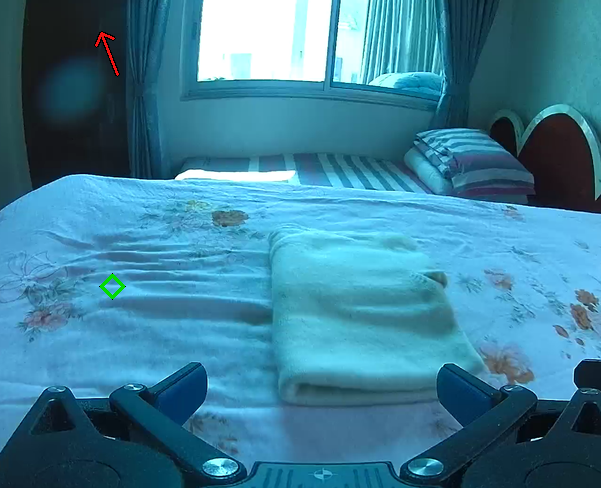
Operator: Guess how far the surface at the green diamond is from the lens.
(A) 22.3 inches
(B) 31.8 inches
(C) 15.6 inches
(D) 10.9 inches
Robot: C
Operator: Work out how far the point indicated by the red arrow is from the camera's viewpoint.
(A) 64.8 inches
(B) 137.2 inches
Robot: A
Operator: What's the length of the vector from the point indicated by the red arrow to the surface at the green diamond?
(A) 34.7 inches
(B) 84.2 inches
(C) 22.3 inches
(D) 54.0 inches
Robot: B
